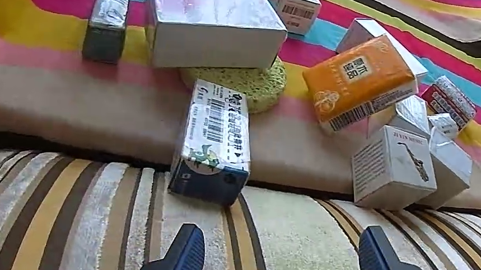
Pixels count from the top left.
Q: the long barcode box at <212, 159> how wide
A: About 3 cm.
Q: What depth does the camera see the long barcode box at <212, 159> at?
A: About 15 cm.
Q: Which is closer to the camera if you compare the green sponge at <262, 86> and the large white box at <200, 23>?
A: The large white box.
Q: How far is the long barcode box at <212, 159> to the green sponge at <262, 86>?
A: About 9 cm.
